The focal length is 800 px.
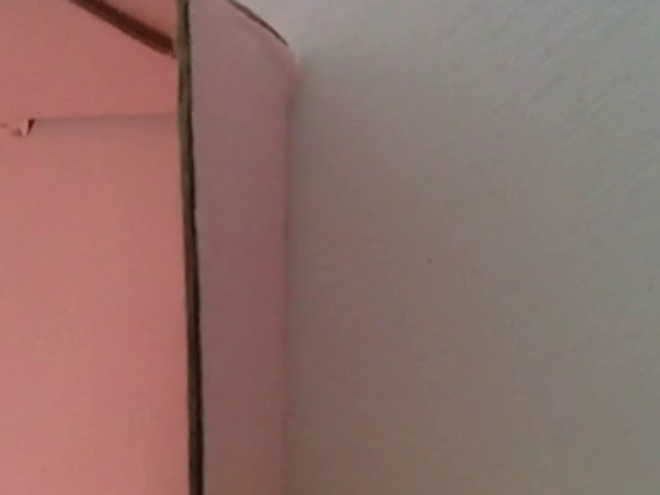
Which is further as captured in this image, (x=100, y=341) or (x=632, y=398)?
(x=100, y=341)

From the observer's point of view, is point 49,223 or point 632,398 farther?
point 49,223

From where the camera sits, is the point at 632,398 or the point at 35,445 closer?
the point at 632,398

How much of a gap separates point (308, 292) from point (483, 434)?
0.98 inches

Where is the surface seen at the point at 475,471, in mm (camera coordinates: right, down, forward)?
(15, 23, 82)

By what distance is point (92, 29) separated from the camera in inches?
2.69

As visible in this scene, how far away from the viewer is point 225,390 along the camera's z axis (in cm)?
6.1

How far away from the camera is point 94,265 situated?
9.6 cm

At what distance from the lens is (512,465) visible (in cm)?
8.0

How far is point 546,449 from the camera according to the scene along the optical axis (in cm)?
7.9

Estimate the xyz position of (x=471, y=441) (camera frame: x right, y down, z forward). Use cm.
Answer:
(1.4, 2.0, 8.2)

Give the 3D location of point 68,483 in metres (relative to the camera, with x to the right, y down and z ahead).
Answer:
(-0.034, 0.031, 0.099)

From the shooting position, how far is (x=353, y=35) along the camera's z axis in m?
0.09

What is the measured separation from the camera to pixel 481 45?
8.1cm

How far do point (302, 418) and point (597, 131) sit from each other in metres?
0.04

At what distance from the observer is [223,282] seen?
0.198 ft

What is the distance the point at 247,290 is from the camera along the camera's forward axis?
0.07 m
